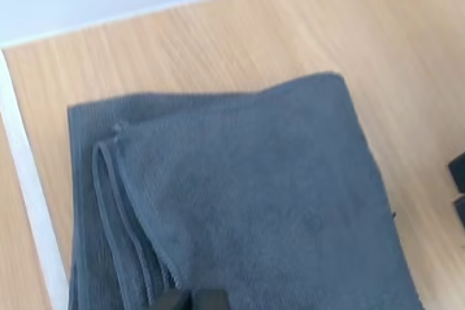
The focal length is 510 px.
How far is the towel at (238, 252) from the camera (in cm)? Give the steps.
True span ≈ 19.8 cm
Opposite edges: (72, 271), (398, 235)
Span in pixels = √((398 - 72)² + (271 - 235)²) = 328 px
Distance from the camera = focal length × true span / span in pixels = 510 × 19.8 / 328 = 30.8 cm
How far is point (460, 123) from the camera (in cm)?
35.5
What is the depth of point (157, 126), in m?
0.322
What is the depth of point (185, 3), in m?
0.367
